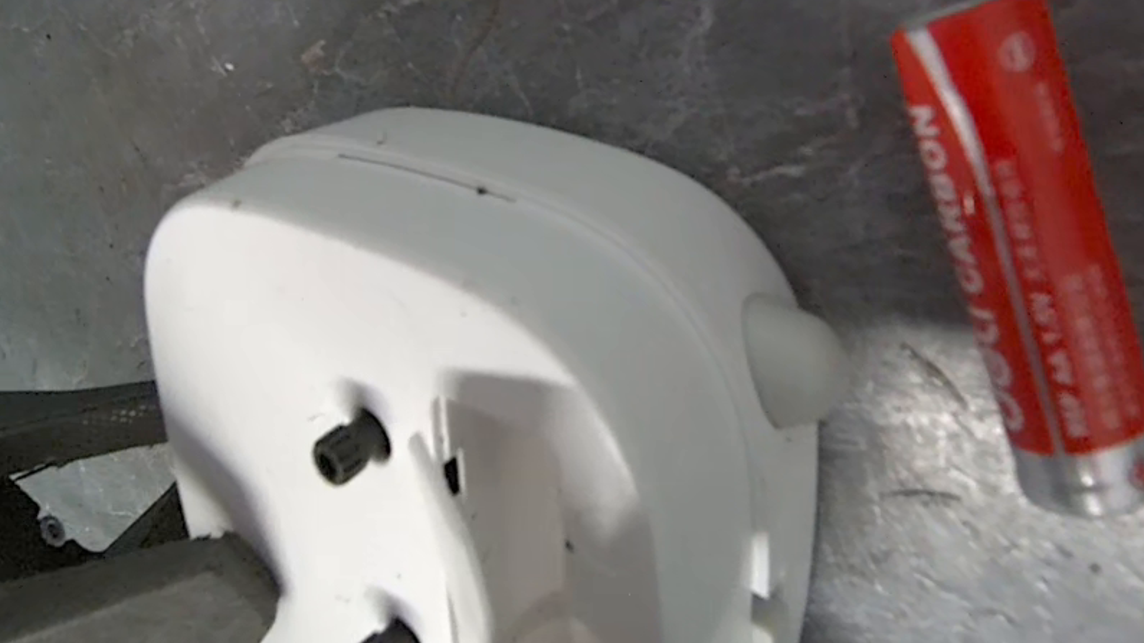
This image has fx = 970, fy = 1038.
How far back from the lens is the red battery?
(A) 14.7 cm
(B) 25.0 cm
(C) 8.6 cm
(C)
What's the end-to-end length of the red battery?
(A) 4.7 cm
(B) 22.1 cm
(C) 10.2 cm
(A)
